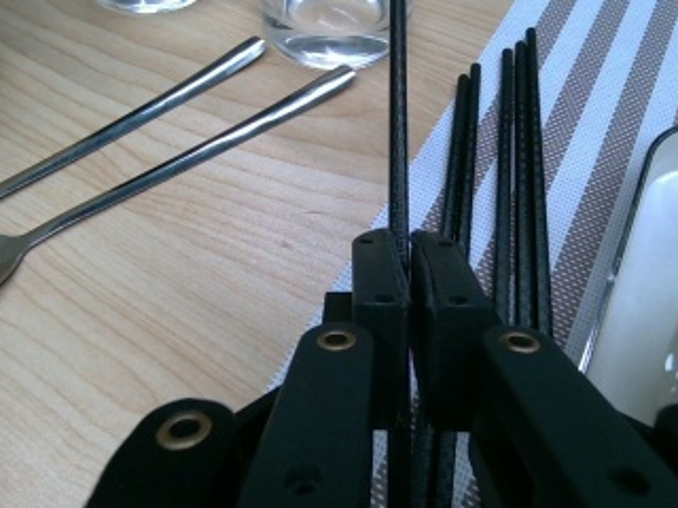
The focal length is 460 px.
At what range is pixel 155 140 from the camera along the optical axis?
0.575 feet

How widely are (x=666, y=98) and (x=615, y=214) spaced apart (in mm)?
69

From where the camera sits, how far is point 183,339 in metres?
0.140

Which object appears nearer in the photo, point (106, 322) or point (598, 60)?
point (106, 322)

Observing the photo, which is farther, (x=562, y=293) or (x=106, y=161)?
(x=106, y=161)

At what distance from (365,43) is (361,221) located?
0.084 metres

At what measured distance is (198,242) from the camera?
0.510 feet

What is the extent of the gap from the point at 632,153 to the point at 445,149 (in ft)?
0.237

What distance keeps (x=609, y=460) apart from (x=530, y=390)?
0.043 feet

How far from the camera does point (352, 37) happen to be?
0.189 metres

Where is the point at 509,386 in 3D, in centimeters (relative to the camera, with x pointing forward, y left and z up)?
(6.2, -2.4, -1.8)

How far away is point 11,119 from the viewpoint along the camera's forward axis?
18.1cm

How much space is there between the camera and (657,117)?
0.587 ft

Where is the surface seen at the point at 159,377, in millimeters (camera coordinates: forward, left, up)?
(135, 51, -36)

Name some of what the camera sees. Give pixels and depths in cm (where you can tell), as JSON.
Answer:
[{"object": "single black chopstick", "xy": [399, 117]}, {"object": "striped placemat", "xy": [604, 96], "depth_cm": 18.4}]

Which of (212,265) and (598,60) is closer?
(212,265)

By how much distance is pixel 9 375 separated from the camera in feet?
0.446

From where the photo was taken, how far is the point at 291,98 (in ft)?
0.603
